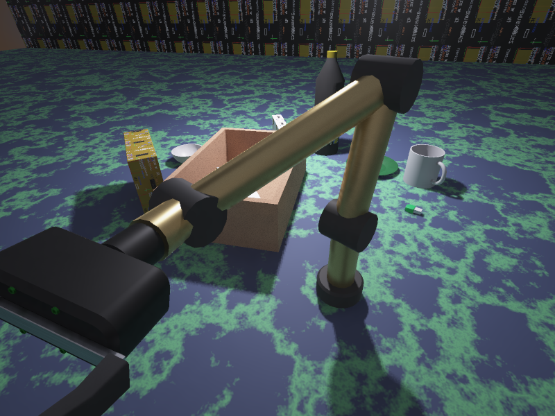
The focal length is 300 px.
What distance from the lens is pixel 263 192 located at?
821mm

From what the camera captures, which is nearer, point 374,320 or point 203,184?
point 203,184

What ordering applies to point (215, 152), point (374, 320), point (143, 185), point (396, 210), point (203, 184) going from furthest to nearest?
point (215, 152) > point (396, 210) > point (143, 185) > point (374, 320) > point (203, 184)

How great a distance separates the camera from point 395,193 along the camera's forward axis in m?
0.811

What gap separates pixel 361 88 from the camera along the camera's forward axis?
13.73 inches

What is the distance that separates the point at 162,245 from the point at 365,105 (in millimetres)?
269

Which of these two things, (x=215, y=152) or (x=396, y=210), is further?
(x=215, y=152)

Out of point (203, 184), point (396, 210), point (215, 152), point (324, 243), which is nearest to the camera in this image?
point (203, 184)

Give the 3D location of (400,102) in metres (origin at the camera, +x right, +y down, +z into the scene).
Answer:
(0.142, -0.122, 0.347)

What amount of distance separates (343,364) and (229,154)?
694 mm

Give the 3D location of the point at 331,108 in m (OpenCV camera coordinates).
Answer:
(0.062, -0.114, 0.344)

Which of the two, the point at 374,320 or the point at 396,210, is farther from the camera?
the point at 396,210

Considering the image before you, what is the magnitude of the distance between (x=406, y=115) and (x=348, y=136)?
39.0 cm

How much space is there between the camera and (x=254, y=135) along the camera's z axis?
0.892m

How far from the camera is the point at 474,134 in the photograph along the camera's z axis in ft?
3.765

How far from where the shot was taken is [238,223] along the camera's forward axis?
23.96 inches

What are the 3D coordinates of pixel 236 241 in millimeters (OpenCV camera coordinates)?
(-86, 72, 638)

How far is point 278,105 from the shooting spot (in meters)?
1.533

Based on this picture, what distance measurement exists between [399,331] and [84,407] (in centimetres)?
44.1

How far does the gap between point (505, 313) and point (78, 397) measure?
594 millimetres

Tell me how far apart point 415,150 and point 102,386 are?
34.80 inches

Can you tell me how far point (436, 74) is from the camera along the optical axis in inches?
81.99

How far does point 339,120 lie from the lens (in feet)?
1.135
